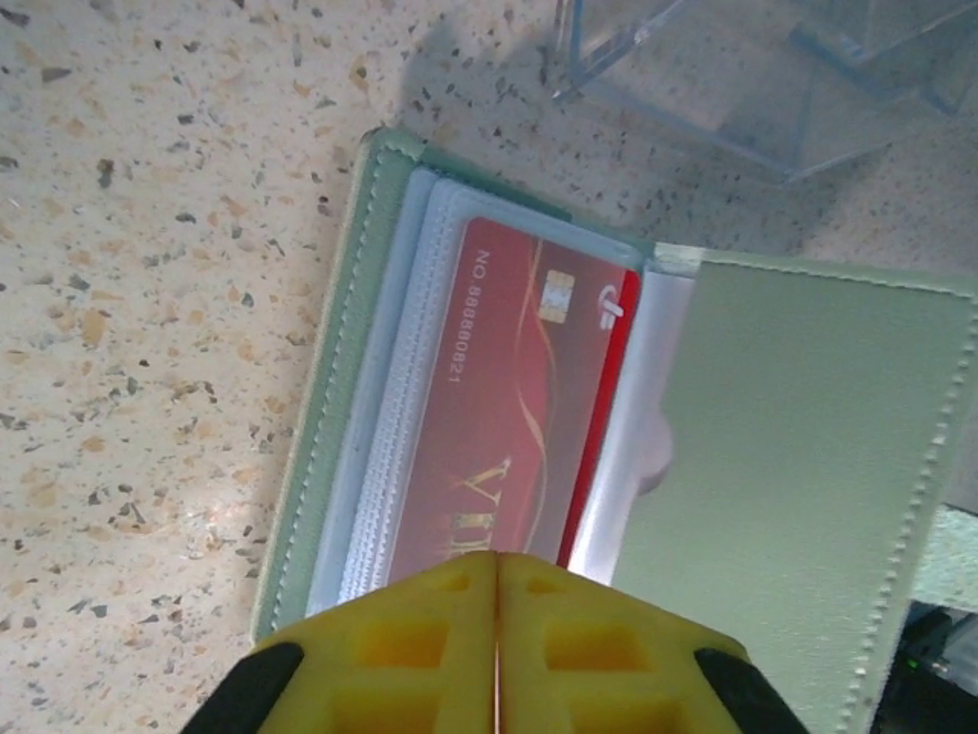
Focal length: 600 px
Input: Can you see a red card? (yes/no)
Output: yes
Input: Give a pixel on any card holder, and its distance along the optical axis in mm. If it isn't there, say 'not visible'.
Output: (330, 428), 115 mm
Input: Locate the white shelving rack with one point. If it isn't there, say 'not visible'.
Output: not visible
